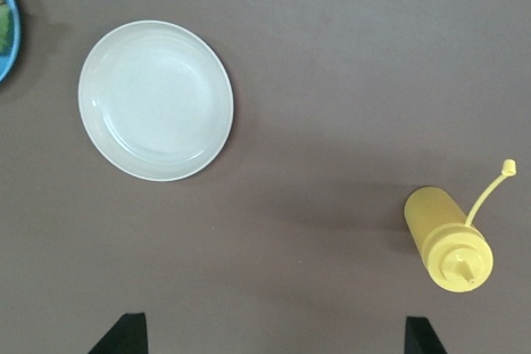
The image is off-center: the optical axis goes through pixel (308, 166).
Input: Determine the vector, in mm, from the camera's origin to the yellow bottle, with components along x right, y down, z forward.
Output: [138, 80, 409]
